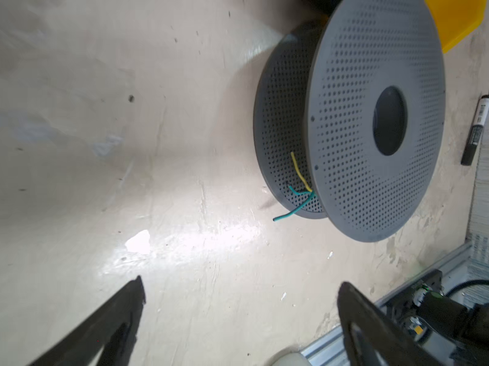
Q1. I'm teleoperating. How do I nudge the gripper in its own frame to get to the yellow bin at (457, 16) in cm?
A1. 23.4 cm to the right, 13.3 cm up and 20.2 cm forward

